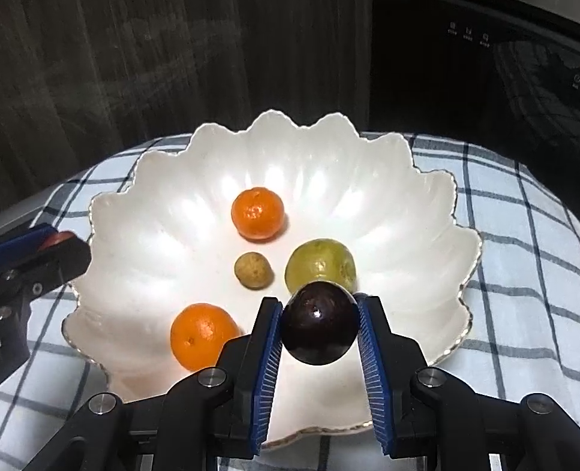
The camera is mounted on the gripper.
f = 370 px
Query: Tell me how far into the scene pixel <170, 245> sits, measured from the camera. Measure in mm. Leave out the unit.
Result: 309
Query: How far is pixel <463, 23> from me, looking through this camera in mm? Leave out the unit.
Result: 384
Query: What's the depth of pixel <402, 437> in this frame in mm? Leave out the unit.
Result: 62
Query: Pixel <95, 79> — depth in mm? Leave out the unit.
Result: 431
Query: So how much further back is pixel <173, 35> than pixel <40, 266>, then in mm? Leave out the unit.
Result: 320
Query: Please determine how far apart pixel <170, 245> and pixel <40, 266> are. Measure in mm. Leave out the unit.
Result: 182
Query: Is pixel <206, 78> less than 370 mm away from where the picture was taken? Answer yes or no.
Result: no
